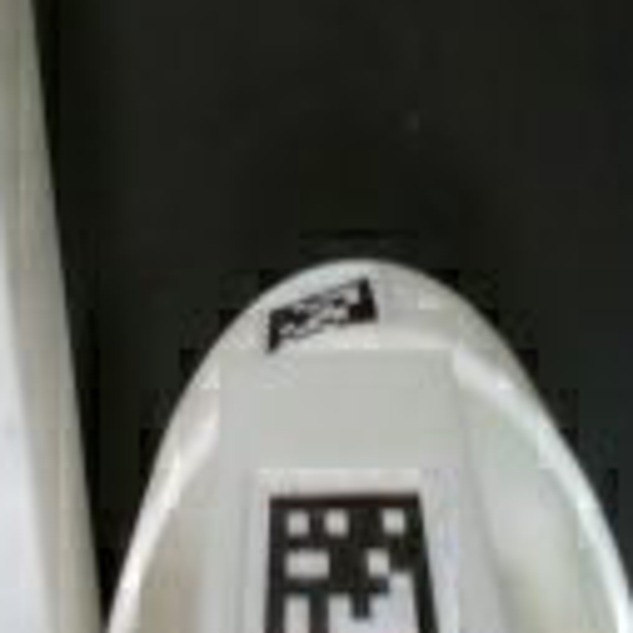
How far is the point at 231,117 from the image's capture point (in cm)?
15.6

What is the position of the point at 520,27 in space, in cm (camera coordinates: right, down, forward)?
(4.0, -3.2, 15.6)

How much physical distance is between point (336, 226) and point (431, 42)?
28mm

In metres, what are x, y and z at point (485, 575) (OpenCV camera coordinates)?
(0.020, 0.017, 0.092)

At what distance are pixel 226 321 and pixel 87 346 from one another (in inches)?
1.13

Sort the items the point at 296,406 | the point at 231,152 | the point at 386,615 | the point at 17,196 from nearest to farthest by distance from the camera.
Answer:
the point at 386,615, the point at 296,406, the point at 17,196, the point at 231,152

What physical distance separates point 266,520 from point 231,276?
0.221ft

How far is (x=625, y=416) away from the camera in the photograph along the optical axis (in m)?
0.168

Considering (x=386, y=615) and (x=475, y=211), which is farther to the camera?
(x=475, y=211)

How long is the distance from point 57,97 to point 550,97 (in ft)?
0.320

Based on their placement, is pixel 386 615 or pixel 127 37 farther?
pixel 127 37

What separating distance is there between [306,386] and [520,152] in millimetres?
69

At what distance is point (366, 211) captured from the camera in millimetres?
160

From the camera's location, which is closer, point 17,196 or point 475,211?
point 17,196

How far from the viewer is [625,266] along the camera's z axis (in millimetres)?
164

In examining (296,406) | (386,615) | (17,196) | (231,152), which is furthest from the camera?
(231,152)

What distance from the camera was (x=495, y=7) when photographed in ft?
0.510

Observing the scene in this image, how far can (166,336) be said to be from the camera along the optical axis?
0.530 feet

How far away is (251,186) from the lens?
0.158 meters

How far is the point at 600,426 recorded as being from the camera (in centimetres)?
16.8

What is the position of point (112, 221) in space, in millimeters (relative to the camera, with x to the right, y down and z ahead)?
(-41, -11, 158)

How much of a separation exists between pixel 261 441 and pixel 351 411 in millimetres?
13

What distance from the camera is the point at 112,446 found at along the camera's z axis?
0.164 meters
